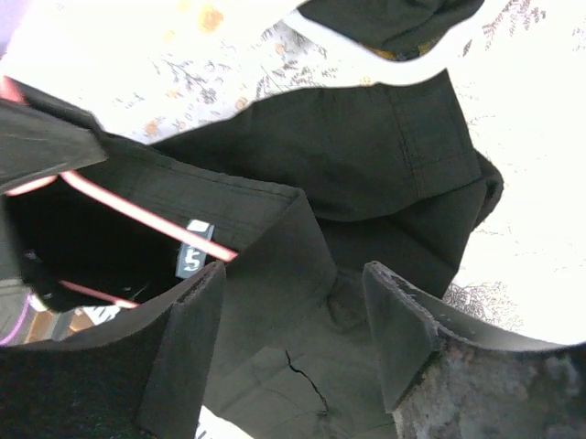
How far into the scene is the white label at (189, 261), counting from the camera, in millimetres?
215mm
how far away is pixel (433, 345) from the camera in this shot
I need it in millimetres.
76mm
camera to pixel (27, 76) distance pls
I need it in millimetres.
473mm
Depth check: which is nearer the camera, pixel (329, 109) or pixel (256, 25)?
pixel (256, 25)
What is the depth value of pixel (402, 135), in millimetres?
302mm
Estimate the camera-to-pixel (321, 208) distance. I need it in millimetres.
313mm
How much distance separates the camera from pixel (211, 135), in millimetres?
352mm
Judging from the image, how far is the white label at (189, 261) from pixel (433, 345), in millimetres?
167mm
